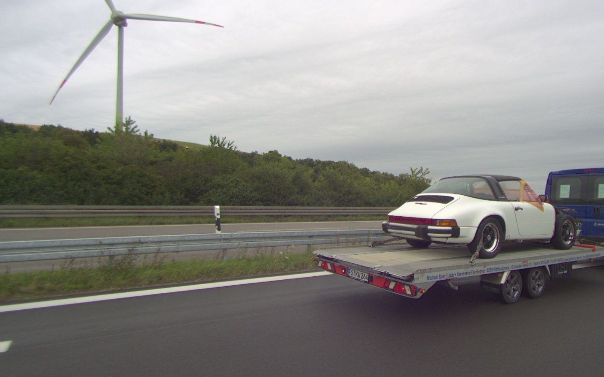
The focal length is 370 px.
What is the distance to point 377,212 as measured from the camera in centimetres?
454

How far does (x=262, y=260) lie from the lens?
487 centimetres

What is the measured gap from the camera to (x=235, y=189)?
24958 mm

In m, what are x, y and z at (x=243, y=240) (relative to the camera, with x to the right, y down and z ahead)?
(-1.20, 1.03, 7.82)

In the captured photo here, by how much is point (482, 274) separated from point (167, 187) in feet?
72.7

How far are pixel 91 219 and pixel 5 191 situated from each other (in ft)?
15.0

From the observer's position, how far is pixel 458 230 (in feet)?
16.8

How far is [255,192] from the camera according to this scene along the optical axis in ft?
84.5

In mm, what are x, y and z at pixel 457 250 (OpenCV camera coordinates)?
(2447, 933, 5693)

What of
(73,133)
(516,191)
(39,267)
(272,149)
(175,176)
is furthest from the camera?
(272,149)

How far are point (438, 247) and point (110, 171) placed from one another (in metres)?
21.2

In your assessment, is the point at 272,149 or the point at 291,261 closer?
the point at 291,261

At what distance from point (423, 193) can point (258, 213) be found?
65.1 feet

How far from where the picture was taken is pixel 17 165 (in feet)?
73.9

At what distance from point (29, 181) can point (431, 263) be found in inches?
849

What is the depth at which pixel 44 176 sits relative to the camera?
66.1ft

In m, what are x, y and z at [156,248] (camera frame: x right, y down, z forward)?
(-2.67, 1.07, 7.10)

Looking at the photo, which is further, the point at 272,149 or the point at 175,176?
the point at 272,149

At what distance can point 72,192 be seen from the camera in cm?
2053

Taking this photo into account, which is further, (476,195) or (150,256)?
(150,256)

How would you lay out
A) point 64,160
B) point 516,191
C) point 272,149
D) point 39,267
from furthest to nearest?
point 272,149 → point 64,160 → point 516,191 → point 39,267

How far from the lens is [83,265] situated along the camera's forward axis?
7355 millimetres

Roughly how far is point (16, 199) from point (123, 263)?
1646 centimetres
